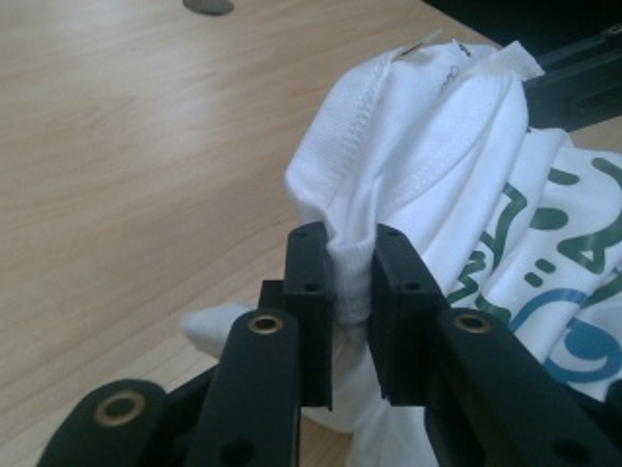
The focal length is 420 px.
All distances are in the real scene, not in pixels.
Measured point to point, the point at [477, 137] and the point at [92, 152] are 225 mm apart.
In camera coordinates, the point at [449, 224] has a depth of 137 mm.
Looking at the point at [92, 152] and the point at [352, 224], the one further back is the point at [92, 152].
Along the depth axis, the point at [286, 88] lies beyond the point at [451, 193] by 207 mm.
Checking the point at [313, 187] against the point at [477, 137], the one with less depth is the point at [313, 187].
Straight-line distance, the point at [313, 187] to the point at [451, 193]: 46 mm.
